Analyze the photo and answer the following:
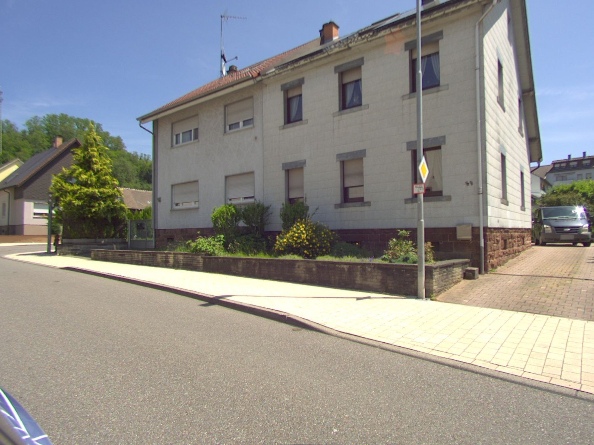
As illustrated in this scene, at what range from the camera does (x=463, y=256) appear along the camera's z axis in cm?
1000

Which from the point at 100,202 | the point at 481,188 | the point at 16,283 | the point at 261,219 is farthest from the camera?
the point at 100,202

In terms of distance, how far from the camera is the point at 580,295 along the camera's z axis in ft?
22.9

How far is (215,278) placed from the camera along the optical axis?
1043cm

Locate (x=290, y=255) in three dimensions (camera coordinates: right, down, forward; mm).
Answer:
(-190, 920, 10524)

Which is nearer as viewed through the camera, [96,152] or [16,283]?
[16,283]

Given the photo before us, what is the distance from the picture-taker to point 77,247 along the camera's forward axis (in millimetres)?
19739

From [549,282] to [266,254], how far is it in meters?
7.37

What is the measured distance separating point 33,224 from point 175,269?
99.4 feet

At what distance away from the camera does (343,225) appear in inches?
488

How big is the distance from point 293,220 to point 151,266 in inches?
227

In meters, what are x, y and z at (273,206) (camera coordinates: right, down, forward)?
(-0.91, -0.59, 14.34)

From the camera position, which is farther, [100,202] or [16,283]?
[100,202]

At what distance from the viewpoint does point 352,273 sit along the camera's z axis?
335 inches

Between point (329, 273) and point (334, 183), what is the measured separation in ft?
15.0

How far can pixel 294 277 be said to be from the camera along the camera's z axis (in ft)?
31.2

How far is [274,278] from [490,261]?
570cm

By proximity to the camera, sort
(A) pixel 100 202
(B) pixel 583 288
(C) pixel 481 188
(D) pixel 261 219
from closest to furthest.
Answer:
(B) pixel 583 288
(C) pixel 481 188
(D) pixel 261 219
(A) pixel 100 202

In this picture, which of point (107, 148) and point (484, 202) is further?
point (107, 148)

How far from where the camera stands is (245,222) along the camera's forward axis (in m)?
13.6

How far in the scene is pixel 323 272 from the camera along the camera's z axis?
354 inches

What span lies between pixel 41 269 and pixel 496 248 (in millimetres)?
15756

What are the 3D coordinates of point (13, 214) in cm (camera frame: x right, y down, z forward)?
(-2738, -77, 3622)
